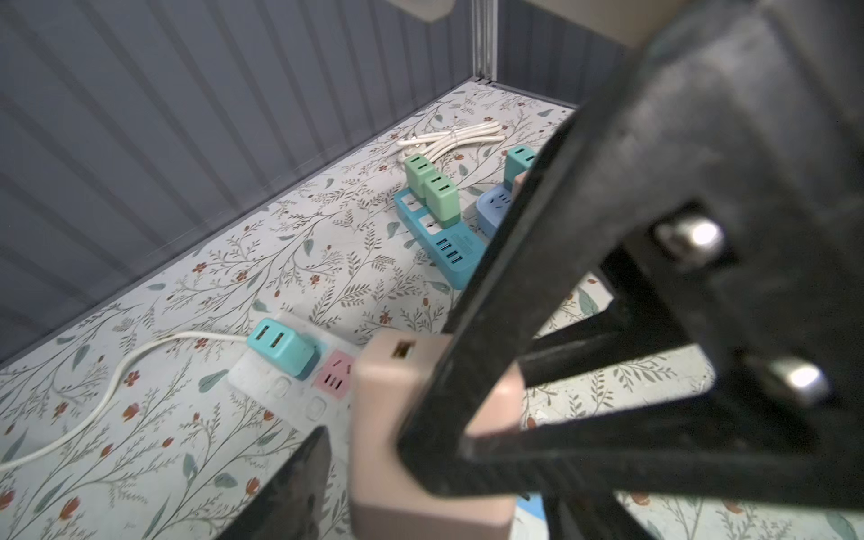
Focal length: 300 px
If the blue power strip seen at (454,248) were pushed sideways until it fit snugly against the teal plug seen at (286,349), which way would it travel in the photo, right or left?
Answer:
left
Would shifting the gripper to the right, as the camera sees it, shrink its sideways misalignment with the teal plug seen at (286,349)?
Answer:
no
If rows were numbered upward starting from the bottom edge, which of the blue power strip seen at (454,248) or the teal plug seen at (286,349) would be in a lower-numbered row?
Answer:
the teal plug
